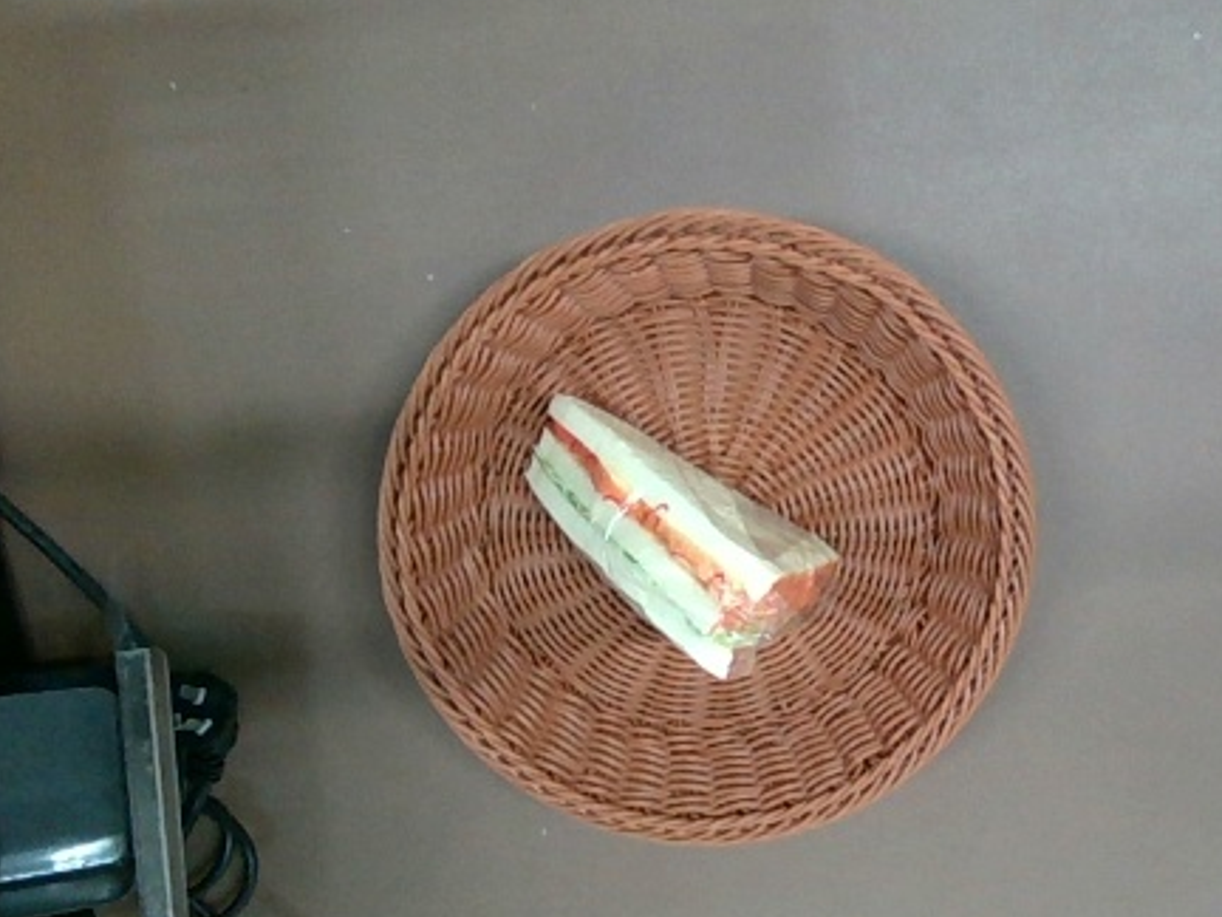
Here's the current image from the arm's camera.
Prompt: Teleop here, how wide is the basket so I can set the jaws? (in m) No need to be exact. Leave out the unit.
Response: 0.29

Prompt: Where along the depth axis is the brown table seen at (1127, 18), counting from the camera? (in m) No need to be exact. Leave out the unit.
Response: 0.50

